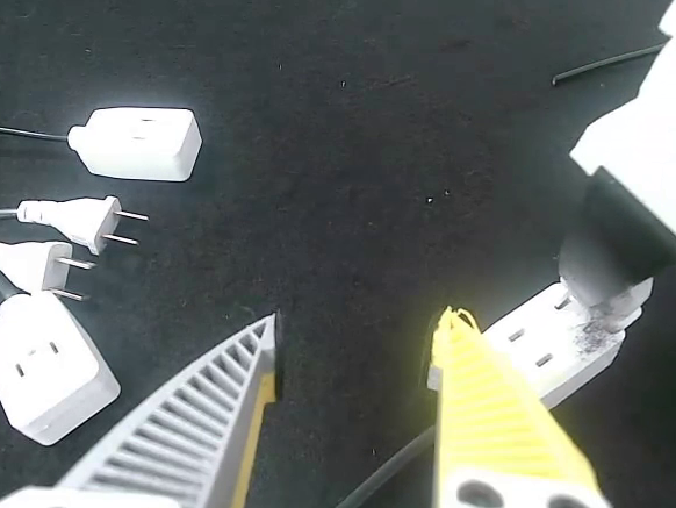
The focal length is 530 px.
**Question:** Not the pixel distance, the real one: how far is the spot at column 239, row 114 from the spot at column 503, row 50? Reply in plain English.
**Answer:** Roughly 15.5 centimeters.

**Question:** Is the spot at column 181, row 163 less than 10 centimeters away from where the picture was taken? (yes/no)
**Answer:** No

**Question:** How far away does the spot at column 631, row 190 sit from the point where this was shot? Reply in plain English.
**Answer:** Depth: 11.5 centimeters.

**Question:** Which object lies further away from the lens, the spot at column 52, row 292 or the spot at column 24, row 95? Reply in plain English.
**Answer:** That's the spot at column 24, row 95.

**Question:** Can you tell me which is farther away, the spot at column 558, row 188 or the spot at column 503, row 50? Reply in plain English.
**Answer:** The more distant is the spot at column 503, row 50.

